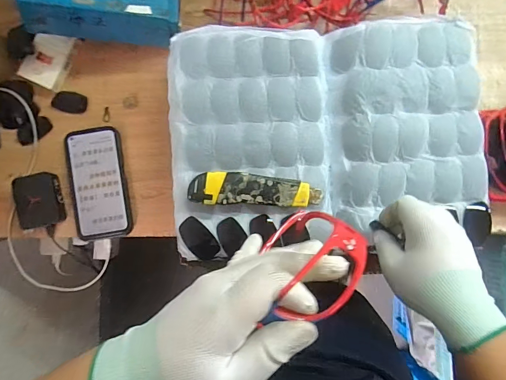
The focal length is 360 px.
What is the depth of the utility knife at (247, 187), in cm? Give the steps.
Opposite edges: (187, 188), (322, 193)
Physical size across the line of sight ≈ 16.2 cm
Size in pixels = √((322 − 187)² + (193 − 188)²) = 135 px
Distance = focal length × physical size / size in pixels = 360 × 16.2 / 135 = 43.2 cm
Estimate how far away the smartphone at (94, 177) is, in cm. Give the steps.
Opposite edges: (89, 128), (107, 238)
Physical size across the line of sight ≈ 16.6 cm
Size in pixels = √((107 − 89)² + (238 − 128)²) = 111 px
Distance = focal length × physical size / size in pixels = 360 × 16.6 / 111 = 53.8 cm
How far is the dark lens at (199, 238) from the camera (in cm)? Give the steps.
Opposite edges: (181, 223), (215, 257)
Physical size across the line of sight ≈ 5.9 cm
Size in pixels = √((215 − 181)² + (257 − 223)²) = 48 px
Distance = focal length × physical size / size in pixels = 360 × 5.9 / 48 = 44.2 cm
